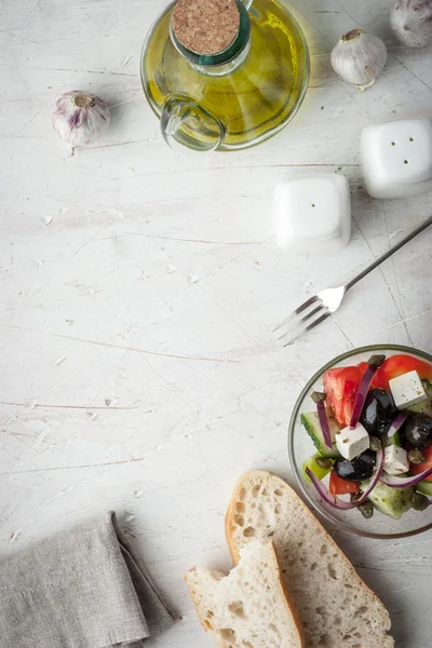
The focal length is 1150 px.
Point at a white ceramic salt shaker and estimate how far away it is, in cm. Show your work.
Pixel: (313, 213)
Opposite edges: (296, 253), (331, 173)
Apparent size = sqrt((331 - 296)^2 + (253 - 173)^2) = 87 px
Real size: about 5.5 cm
Depth = focal length * real size / apparent size = 1150 * 5.5 / 87 = 72.7 cm
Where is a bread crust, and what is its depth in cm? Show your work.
Pixel: (305, 511)
Opposite edges: (233, 489), (389, 623)
Apparent size = sqrt((389 - 233)^2 + (623 - 489)^2) = 206 px
Real size: about 13.6 cm
Depth = focal length * real size / apparent size = 1150 * 13.6 / 206 = 75.9 cm
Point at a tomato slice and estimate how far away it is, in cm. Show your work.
Pixel: (342, 391)
Opposite edges: (339, 424), (346, 367)
Apparent size = sqrt((346 - 339)^2 + (424 - 367)^2) = 57 px
Real size: about 3.5 cm
Depth = focal length * real size / apparent size = 1150 * 3.5 / 57 = 70.6 cm
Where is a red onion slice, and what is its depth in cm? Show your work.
Pixel: (340, 502)
Opposite edges: (320, 496), (381, 474)
Apparent size = sqrt((381 - 320)^2 + (496 - 474)^2) = 65 px
Real size: about 4.1 cm
Depth = focal length * real size / apparent size = 1150 * 4.1 / 65 = 72.5 cm
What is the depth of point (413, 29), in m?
0.74
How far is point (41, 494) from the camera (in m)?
0.79
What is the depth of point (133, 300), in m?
0.77
